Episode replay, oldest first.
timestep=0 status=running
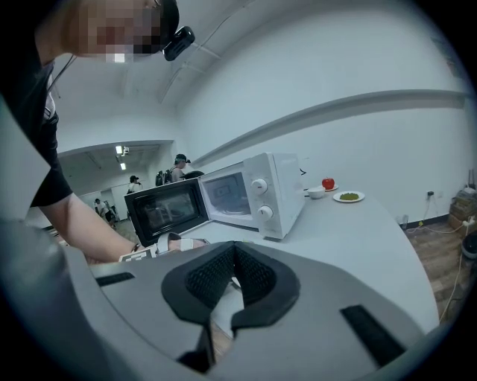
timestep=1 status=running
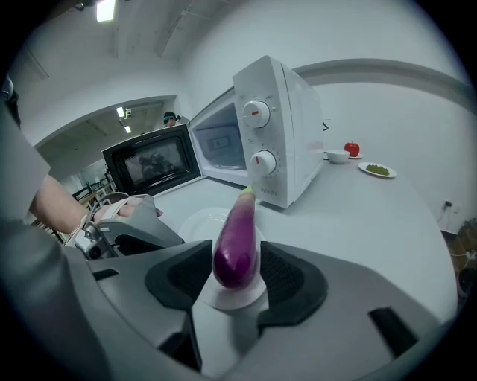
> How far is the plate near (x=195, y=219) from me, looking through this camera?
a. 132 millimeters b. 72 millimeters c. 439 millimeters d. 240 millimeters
d
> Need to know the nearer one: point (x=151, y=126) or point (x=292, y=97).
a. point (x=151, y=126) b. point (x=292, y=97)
b
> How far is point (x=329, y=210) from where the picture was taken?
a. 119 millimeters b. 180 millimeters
b
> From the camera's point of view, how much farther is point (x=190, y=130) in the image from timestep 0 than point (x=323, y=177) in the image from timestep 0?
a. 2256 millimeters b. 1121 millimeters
b
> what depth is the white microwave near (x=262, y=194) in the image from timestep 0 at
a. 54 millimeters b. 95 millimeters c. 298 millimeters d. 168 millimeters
c
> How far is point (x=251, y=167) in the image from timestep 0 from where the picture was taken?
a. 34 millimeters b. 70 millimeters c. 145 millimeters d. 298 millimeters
d
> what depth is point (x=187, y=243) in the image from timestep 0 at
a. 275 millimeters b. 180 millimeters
b
